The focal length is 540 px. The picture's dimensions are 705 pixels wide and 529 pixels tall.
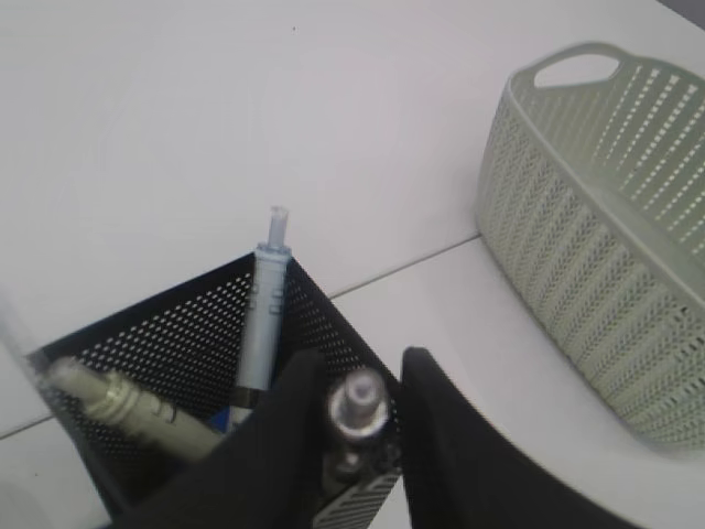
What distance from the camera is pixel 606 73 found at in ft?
1.63

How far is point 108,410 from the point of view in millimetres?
114

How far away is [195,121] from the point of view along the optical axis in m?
0.36

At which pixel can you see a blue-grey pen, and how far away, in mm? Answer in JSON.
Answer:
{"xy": [266, 298], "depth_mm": 153}

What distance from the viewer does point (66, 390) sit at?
11.0 centimetres

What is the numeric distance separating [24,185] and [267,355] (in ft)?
0.72

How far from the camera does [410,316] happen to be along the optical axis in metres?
0.28

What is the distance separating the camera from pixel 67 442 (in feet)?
0.71

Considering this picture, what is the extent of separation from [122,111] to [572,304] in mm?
291

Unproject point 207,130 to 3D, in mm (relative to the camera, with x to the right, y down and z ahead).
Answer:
(-94, -75, 354)

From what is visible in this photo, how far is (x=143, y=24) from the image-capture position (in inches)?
16.52

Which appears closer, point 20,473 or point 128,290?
point 20,473

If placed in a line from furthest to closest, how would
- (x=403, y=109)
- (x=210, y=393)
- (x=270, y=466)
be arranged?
(x=403, y=109) > (x=210, y=393) > (x=270, y=466)

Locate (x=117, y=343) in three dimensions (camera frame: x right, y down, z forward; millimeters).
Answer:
(-62, 26, 144)

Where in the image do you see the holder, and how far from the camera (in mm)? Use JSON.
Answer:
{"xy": [164, 342], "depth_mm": 157}

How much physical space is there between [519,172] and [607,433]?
0.13 meters

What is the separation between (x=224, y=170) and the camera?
33.2 cm

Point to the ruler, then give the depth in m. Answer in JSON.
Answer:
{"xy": [12, 326], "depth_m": 0.244}

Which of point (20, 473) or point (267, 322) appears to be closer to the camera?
point (267, 322)

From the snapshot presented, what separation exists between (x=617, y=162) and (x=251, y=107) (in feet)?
0.82
